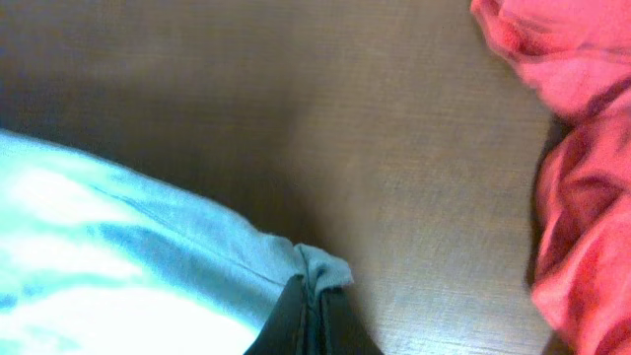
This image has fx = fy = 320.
### The point at (547, 101) — depth in centimeters?
18.0 cm.

### Find the distance between the point at (294, 141) and the camera. I need it in centimeters.
19.7 cm.

### What margin of depth does the point at (161, 112) have over the point at (597, 241) in centimeters?
4.8 cm.

